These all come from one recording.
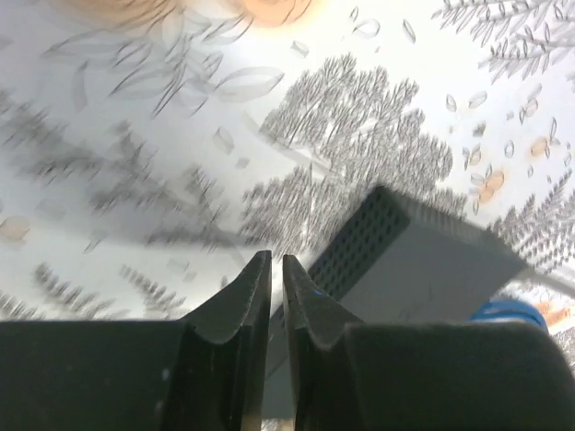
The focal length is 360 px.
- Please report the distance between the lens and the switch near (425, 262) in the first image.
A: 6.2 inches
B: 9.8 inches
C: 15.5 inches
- A
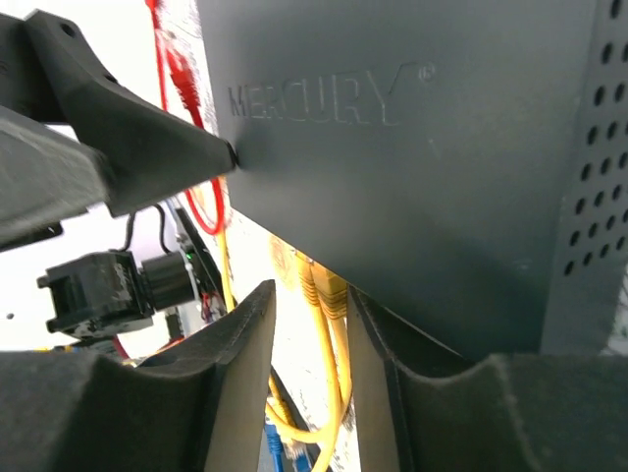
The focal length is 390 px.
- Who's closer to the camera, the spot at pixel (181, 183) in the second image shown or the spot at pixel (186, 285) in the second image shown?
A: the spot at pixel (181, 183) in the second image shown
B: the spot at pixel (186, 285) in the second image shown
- A
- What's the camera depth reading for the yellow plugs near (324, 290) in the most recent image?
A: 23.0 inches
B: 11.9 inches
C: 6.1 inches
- C
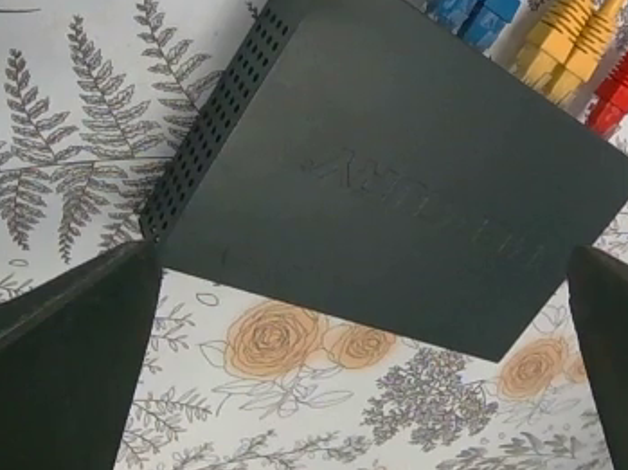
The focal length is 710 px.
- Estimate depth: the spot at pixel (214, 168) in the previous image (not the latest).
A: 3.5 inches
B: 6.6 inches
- B
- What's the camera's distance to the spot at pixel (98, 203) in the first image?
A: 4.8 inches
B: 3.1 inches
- A
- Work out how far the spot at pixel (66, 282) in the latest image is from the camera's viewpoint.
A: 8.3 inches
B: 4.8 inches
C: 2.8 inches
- B
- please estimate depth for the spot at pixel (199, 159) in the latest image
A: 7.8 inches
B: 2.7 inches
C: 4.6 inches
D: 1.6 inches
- A
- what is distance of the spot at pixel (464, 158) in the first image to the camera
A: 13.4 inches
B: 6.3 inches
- B
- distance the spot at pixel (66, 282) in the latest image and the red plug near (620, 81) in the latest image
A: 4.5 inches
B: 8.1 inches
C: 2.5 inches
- B
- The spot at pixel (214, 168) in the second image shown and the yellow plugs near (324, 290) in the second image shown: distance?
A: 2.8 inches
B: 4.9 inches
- A
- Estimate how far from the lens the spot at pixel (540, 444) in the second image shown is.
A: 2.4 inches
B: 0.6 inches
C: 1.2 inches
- C
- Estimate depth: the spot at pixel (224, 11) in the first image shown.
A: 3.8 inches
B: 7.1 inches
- A
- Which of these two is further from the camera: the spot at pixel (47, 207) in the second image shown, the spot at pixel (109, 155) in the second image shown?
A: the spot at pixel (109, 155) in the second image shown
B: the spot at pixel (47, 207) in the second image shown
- A
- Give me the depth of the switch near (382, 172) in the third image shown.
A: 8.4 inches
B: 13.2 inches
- A
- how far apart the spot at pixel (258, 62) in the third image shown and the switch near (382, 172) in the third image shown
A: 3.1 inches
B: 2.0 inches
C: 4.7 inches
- B
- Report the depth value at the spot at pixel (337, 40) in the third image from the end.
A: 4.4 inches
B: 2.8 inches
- A
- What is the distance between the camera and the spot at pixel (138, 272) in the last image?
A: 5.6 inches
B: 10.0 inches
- A
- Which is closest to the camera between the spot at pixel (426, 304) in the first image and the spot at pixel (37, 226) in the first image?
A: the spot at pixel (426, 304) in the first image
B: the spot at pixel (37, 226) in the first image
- B
